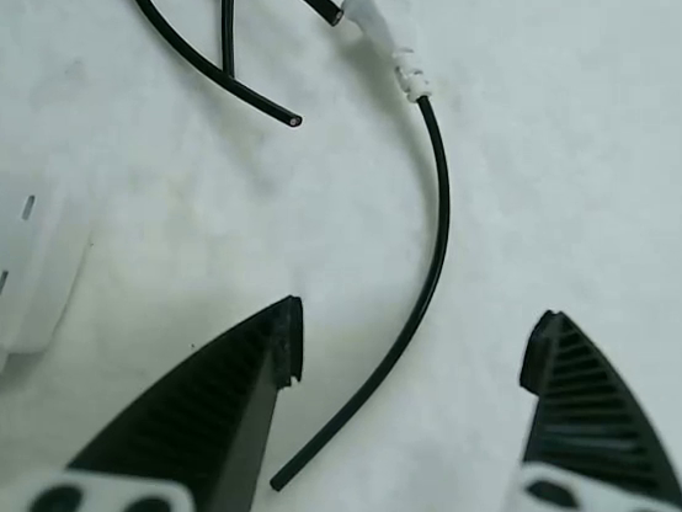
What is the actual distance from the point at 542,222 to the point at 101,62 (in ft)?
0.506

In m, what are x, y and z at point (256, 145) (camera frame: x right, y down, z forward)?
(-0.027, -0.036, 0.179)

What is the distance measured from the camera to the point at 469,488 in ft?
0.509

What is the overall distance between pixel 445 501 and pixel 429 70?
0.424 ft

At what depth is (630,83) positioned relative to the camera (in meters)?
0.179

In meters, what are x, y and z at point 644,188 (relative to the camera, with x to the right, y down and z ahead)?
(0.091, -0.020, 0.171)

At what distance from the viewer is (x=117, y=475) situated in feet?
0.249

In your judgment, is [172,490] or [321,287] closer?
[172,490]

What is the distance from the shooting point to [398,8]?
0.162 meters

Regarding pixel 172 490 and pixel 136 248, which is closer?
pixel 172 490

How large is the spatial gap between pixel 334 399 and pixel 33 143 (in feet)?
0.424

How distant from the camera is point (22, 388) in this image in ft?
0.541

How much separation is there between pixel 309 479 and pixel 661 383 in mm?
100

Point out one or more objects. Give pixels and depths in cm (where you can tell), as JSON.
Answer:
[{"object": "black cord", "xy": [437, 257]}, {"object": "loose white plug", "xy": [371, 8], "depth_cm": 15.9}, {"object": "white outlet block", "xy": [4, 264], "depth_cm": 14.9}]

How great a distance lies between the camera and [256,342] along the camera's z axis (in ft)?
0.362

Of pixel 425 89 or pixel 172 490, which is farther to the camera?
pixel 425 89

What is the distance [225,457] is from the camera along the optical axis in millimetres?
83

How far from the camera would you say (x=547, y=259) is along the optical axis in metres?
0.168
